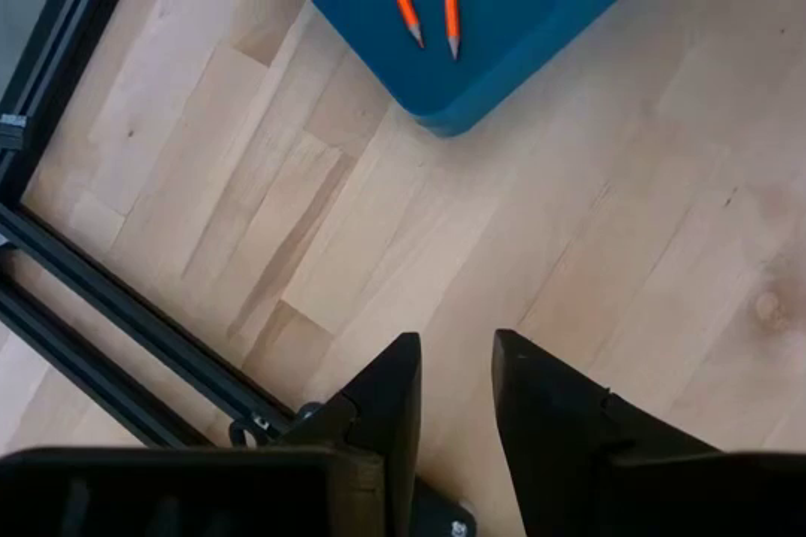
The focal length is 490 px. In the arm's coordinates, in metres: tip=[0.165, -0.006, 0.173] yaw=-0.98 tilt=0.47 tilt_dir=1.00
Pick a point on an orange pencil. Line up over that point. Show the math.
Orange pencil: at (451, 39)
Where the gripper would land: (481, 329)
Gap right in the image: about -0.014 m
Gap up in the image: about 0.173 m
Image right, in the arm's axes = (cos(yaw), sin(yaw)) = (cos(-0.98), sin(-0.98)) = (0.557, -0.830)
Image up, in the arm's axes = (-sin(yaw), cos(yaw)) = (0.830, 0.557)
Move = gap right * image right + gap up * image up = -0.014 * (0.557, -0.830) + 0.173 * (0.830, 0.557) = (0.136, 0.108) m
Goal = tip + move = (0.165, -0.006) + (0.136, 0.108) = (0.301, 0.102) m
Distance to move = sqrt(0.136^2 + 0.108^2) = 0.174 m
Already lined up (within 0.02 m)? 0.174 >= 0.02, so no
